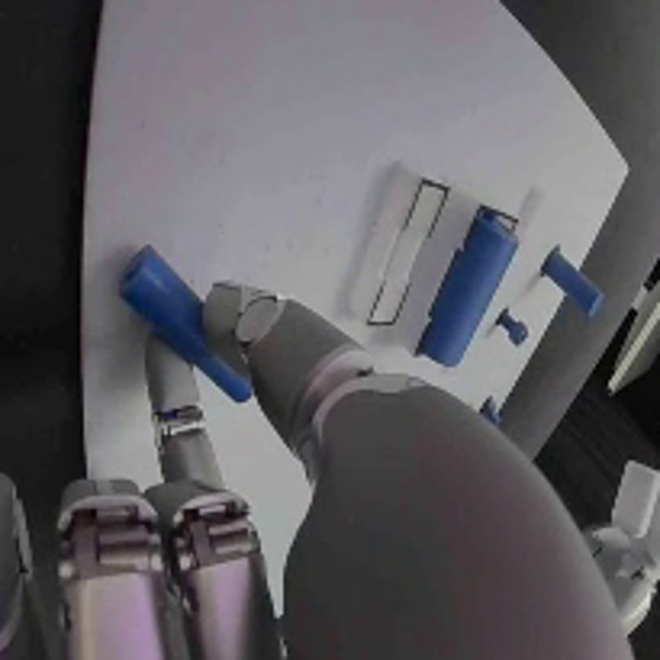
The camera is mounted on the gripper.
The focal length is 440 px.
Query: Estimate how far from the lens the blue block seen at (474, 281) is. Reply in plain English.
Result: Its depth is about 7.9 inches.
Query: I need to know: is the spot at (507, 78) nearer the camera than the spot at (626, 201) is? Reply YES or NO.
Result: YES
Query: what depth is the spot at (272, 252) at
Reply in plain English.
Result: The depth is 6.2 inches.
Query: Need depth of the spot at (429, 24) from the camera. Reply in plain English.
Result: I'd say 5.9 inches.
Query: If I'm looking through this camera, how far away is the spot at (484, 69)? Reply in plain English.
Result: Maybe 7.0 inches.
